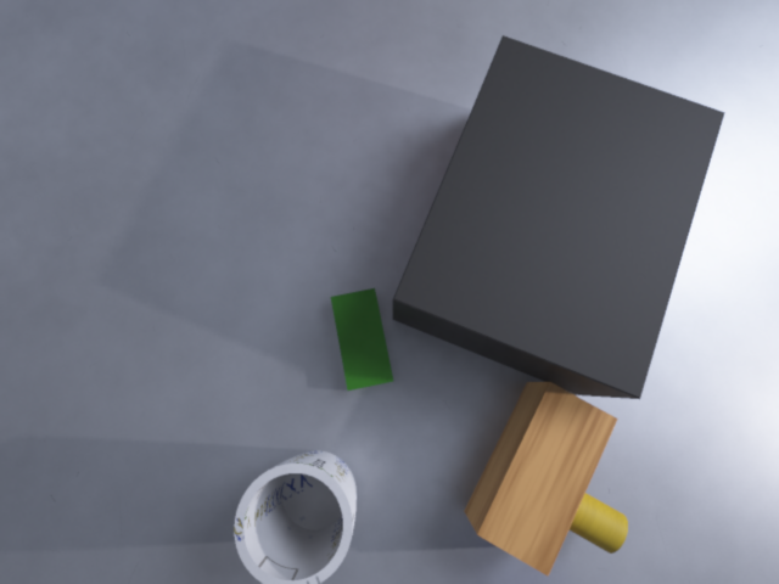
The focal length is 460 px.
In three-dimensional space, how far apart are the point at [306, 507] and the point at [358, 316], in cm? 12.7 cm
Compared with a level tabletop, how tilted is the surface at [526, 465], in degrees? 0 degrees
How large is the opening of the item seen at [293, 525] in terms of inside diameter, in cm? 5.0 cm
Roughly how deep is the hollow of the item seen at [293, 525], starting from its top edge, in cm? 6.8 cm
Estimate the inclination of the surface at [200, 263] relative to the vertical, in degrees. 90 degrees
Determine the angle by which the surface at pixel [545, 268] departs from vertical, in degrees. 90 degrees
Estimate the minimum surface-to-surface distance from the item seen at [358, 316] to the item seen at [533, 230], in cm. 0.7 cm
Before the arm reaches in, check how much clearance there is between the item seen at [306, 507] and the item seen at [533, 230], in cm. 9.5 cm
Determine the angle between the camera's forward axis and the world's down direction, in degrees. 11 degrees
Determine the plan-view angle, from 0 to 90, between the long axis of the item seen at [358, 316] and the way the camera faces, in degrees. 10 degrees
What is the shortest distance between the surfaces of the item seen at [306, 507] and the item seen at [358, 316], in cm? 4.1 cm
